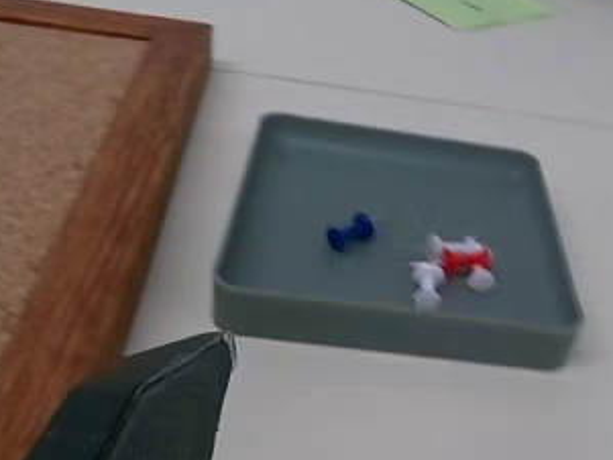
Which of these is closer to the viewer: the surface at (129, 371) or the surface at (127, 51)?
The surface at (129, 371).

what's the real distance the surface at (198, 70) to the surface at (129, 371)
8.4in.

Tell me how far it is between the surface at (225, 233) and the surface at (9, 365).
2.6in.

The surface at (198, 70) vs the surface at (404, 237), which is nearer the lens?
The surface at (404, 237).

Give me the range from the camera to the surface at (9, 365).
6.3in.

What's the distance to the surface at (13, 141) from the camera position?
9.1in.

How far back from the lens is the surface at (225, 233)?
8.2in.

